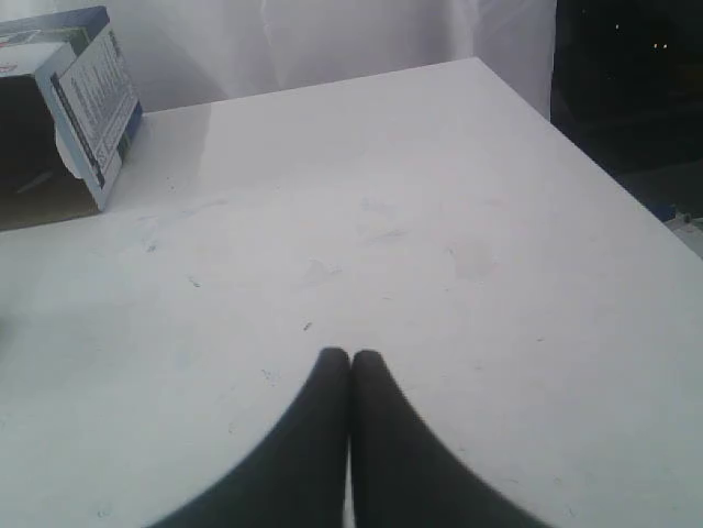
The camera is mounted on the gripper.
Determine whether the spot at pixel (430, 334) or the spot at pixel (86, 83) is closer to the camera.
Answer: The spot at pixel (430, 334)
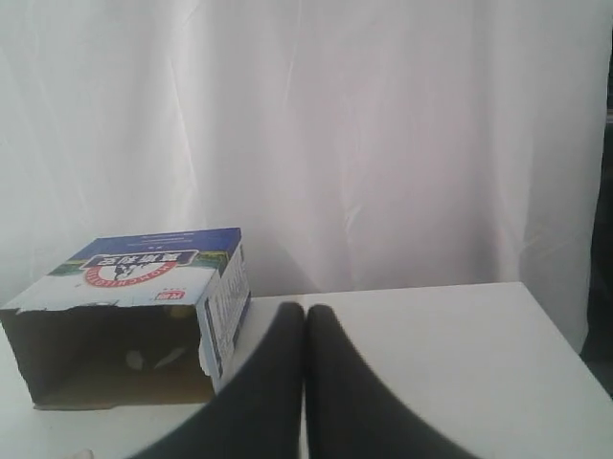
Determine whether the spot at pixel (98, 158) or the spot at pixel (496, 373) is closer to the camera.
Answer: The spot at pixel (496, 373)
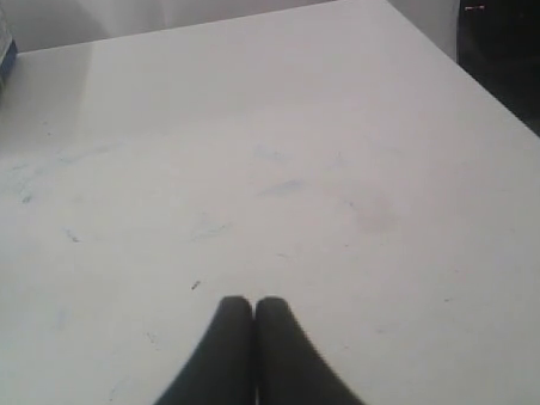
Determine whether the spot at pixel (229, 117) or the spot at pixel (203, 321) is closer to the camera.
Answer: The spot at pixel (203, 321)
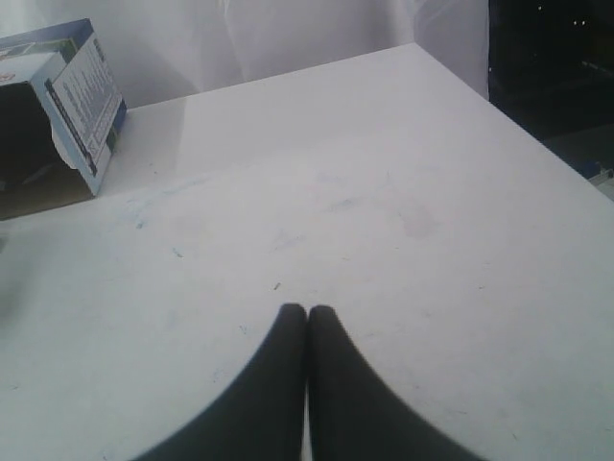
Determine whether the spot at pixel (50, 203) or the spot at pixel (207, 245) is closer to the camera.
Answer: The spot at pixel (207, 245)
